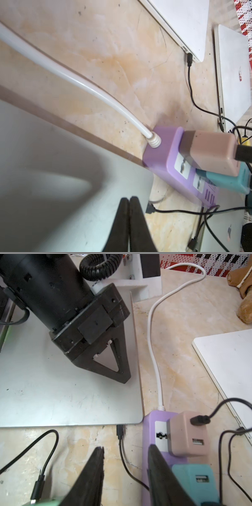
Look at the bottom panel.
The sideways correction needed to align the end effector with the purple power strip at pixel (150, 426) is 1.3 in right.
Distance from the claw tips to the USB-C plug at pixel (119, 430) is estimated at 4.1 in.
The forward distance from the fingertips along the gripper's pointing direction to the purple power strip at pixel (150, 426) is 3.0 in.
